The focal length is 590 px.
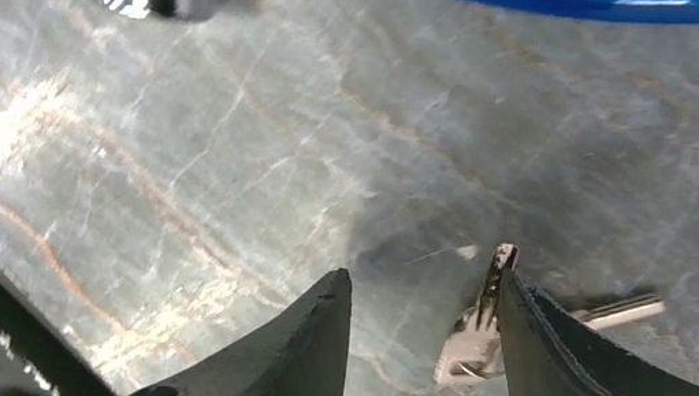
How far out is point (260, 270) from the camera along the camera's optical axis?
165 mm

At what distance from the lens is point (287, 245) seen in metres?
0.160

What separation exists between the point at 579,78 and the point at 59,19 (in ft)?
0.400

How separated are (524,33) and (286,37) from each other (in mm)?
54

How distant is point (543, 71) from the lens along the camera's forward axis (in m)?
0.127

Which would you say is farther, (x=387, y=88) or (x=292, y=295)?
(x=292, y=295)

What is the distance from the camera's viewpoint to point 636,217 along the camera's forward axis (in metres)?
0.133

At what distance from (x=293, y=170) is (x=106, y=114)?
49 mm

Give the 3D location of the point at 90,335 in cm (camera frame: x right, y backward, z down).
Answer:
(-7.7, -18.9, 4.1)

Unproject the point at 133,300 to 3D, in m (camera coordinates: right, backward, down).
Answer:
(-0.061, -0.179, 0.030)

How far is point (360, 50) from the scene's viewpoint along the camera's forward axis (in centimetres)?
13.5

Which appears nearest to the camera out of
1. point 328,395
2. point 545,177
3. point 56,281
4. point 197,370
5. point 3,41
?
point 197,370

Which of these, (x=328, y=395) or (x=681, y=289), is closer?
(x=328, y=395)

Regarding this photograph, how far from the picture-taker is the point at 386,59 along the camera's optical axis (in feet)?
0.441

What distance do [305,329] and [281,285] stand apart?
0.064 meters

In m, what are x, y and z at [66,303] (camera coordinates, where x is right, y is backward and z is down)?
(-0.083, -0.186, 0.031)

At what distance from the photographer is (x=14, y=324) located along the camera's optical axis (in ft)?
0.642

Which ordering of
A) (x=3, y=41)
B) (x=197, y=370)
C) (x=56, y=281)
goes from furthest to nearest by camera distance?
(x=56, y=281)
(x=3, y=41)
(x=197, y=370)

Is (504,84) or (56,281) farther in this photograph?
(56,281)

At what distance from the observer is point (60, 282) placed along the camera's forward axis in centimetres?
18.3

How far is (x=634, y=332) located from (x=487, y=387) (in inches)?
1.70

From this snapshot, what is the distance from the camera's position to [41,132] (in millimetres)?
164
